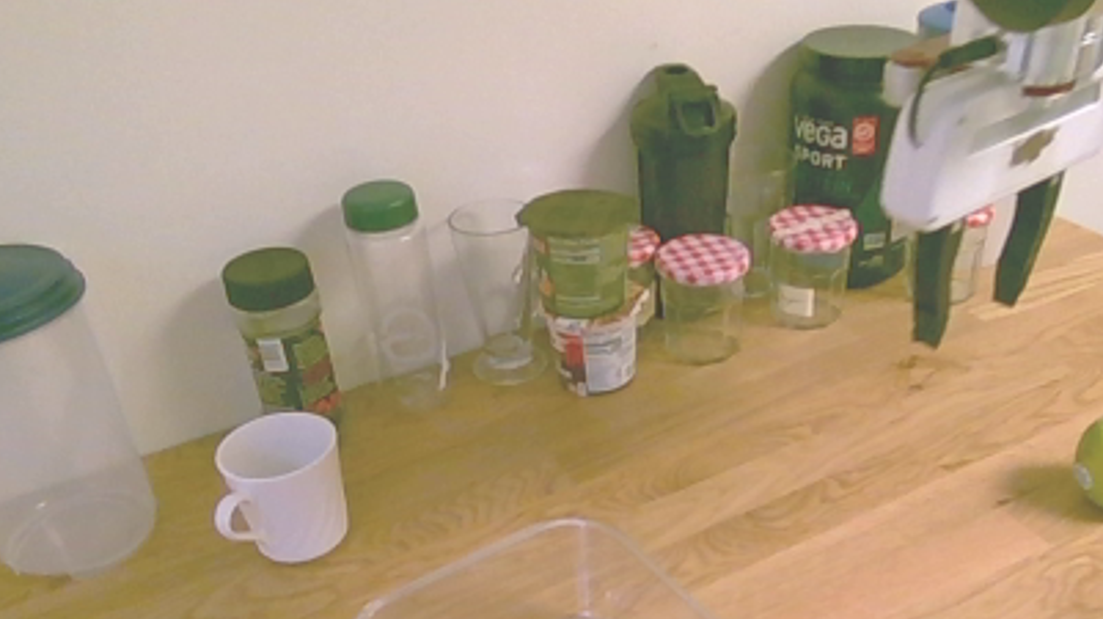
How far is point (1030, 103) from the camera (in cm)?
61.6
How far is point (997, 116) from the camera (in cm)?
60.3
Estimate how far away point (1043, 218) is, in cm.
70.6
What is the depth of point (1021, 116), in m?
0.621
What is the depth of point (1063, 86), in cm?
60.6
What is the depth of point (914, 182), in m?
0.591
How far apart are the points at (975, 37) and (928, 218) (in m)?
0.100
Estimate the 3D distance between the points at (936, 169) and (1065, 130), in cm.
13.2
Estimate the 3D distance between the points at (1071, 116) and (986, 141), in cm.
8.7
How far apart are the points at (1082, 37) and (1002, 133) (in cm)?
6.3
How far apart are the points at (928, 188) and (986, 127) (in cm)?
5.3
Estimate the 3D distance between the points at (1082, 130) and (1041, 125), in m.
0.054
